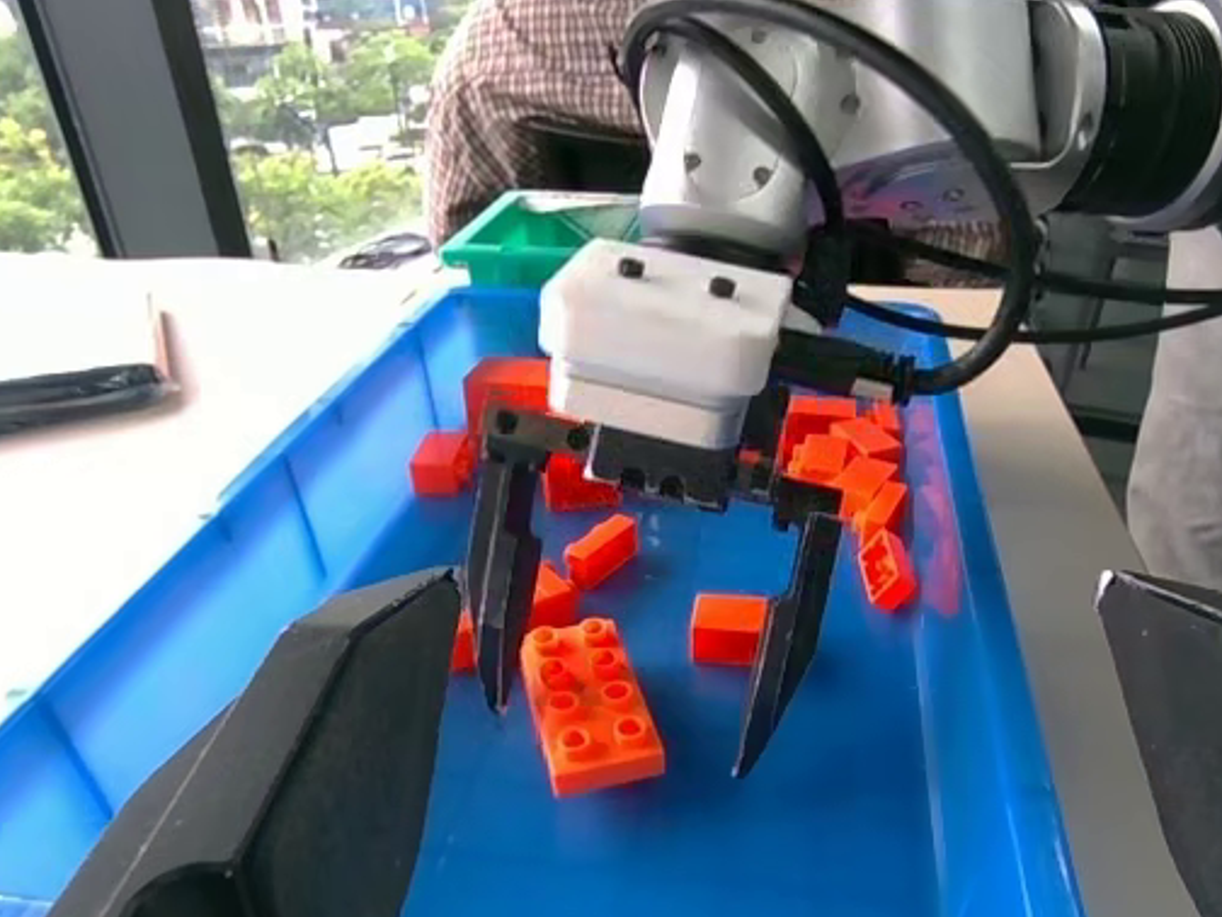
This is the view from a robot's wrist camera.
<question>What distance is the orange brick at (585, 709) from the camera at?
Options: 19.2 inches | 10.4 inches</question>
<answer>10.4 inches</answer>
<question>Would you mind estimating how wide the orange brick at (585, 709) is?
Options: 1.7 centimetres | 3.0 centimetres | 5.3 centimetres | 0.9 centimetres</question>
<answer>3.0 centimetres</answer>
